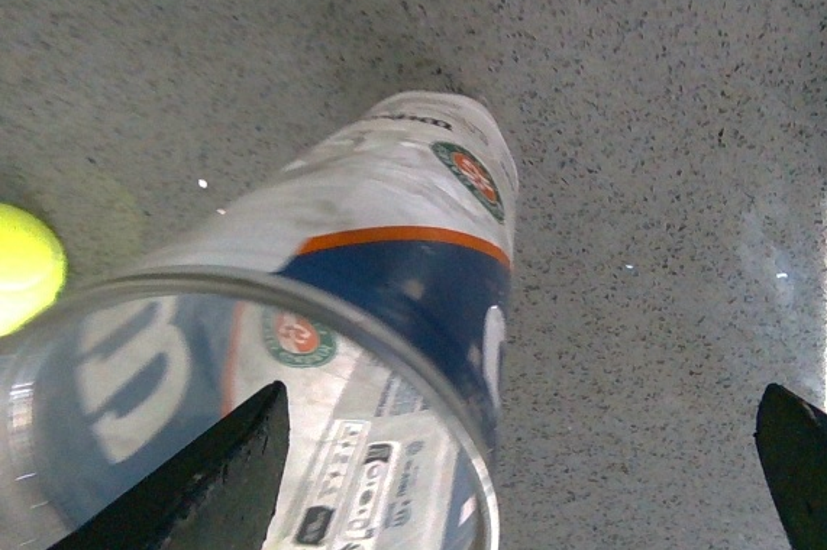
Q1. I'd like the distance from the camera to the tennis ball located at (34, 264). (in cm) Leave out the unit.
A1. 27.4

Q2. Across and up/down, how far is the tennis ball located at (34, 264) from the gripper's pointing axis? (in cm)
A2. left: 21.4, down: 5.8

